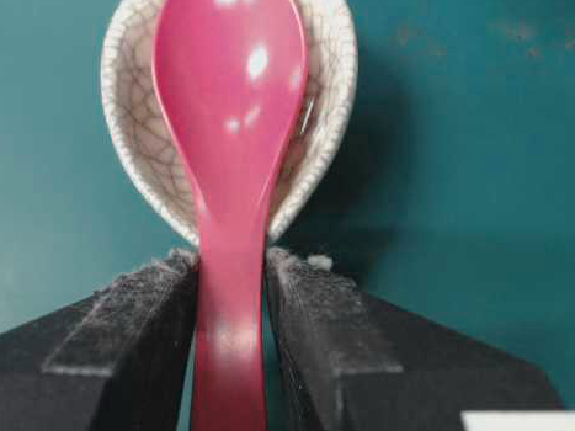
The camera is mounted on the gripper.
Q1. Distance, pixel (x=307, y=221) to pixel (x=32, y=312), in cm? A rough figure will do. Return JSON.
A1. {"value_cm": 8}

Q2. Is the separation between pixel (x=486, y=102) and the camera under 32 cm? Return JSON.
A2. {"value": true}

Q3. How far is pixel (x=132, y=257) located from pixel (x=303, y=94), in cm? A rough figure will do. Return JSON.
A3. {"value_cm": 6}

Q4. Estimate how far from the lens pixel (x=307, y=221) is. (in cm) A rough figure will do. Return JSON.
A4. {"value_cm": 21}

